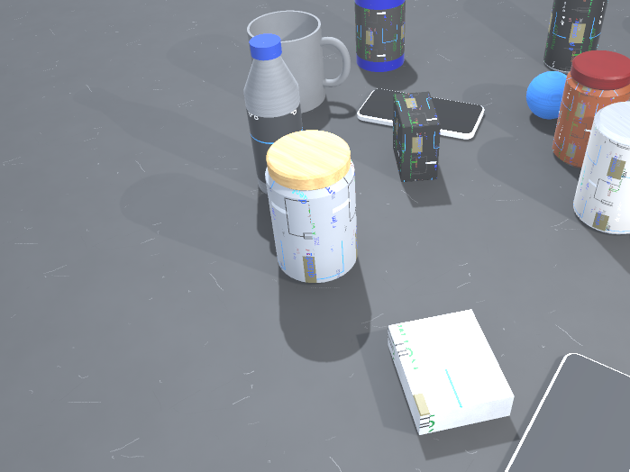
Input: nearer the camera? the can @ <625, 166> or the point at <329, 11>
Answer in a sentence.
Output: For the can @ <625, 166> versus the point at <329, 11>, closer to the camera is the can @ <625, 166>.
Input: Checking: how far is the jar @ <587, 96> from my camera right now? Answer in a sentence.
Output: The picture puts the jar @ <587, 96> at a depth of 65.2 centimetres.
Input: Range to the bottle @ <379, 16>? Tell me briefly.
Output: The camera is separated from the bottle @ <379, 16> by 84.9 centimetres.
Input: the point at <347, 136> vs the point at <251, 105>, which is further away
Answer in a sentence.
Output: Comparing the point at <347, 136> with the point at <251, 105>, the object at greater depth is the point at <347, 136>.
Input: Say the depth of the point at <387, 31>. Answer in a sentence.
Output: The point at <387, 31> has a depth from the camera of 86.4 centimetres.
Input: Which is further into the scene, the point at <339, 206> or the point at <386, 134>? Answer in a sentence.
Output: Out of the point at <339, 206> and the point at <386, 134>, the one further from the camera is the point at <386, 134>.
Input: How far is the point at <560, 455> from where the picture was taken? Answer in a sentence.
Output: Measured from the camera, the point at <560, 455> is 46.0 centimetres away.
